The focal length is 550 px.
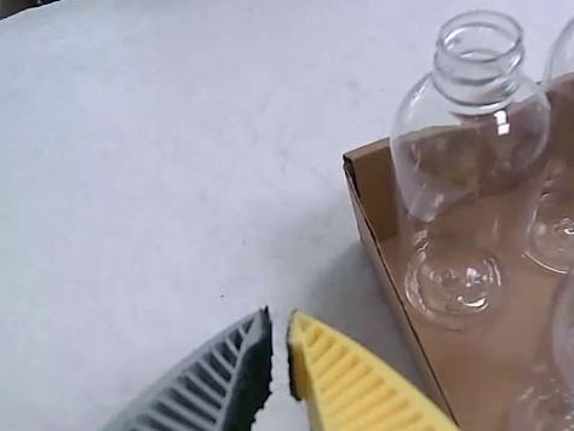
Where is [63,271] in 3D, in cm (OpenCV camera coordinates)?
(-10.7, 2.7, 26.7)

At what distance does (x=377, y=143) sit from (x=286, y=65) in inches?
5.81

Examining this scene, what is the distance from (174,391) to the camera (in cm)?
9.8

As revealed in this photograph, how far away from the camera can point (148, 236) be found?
27.0 centimetres

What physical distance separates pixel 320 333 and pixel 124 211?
18.5cm

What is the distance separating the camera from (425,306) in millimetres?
212

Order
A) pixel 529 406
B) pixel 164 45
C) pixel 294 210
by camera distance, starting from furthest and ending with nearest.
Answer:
pixel 164 45 > pixel 294 210 > pixel 529 406

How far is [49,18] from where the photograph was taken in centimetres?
41.0

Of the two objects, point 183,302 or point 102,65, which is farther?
point 102,65

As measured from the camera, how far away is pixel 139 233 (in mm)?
272

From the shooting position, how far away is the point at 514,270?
21.5 centimetres

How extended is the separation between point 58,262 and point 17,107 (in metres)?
0.134

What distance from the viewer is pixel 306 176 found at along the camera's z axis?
27.1cm

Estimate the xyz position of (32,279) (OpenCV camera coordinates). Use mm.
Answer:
(-122, 31, 268)

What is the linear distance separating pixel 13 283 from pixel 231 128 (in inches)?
5.23

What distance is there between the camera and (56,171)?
309mm

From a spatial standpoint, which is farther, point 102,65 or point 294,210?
point 102,65
